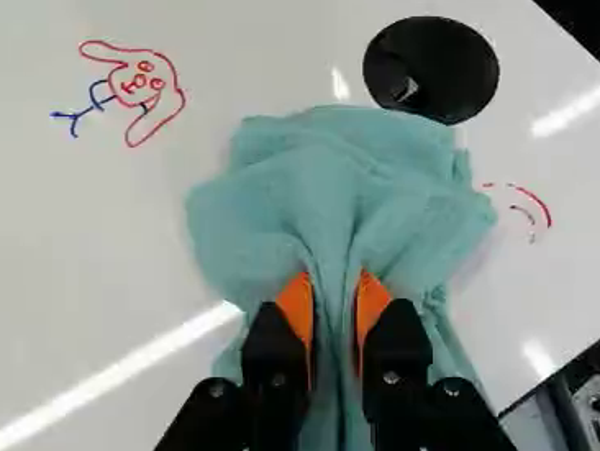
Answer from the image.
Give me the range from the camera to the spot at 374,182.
Its depth is about 20.1cm.

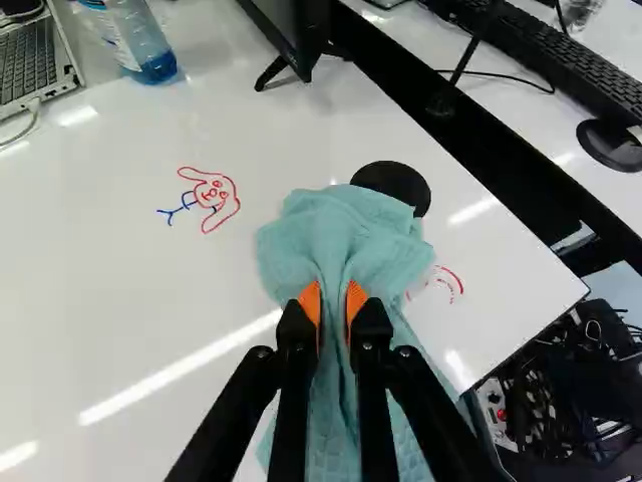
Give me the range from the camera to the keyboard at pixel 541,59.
Its depth is about 32.5cm.

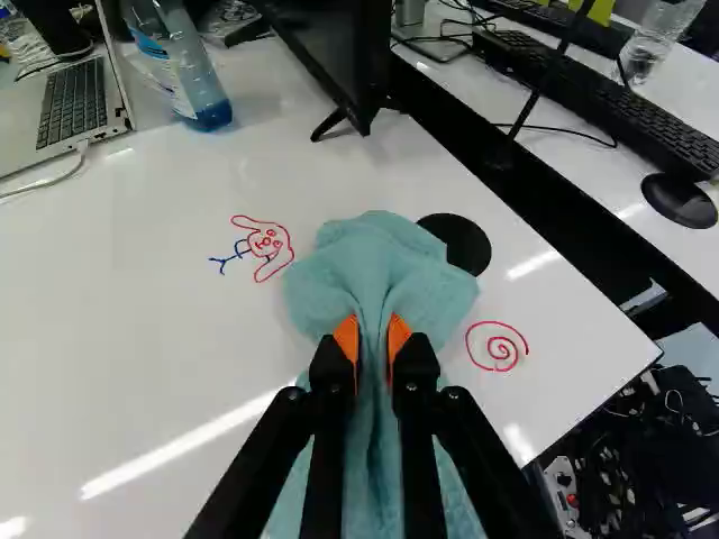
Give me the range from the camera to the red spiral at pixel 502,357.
Its depth is about 22.8cm.

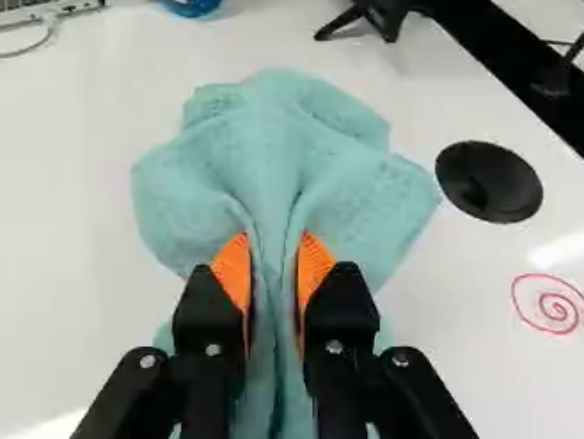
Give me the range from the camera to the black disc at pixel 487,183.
Its depth is about 37.3cm.

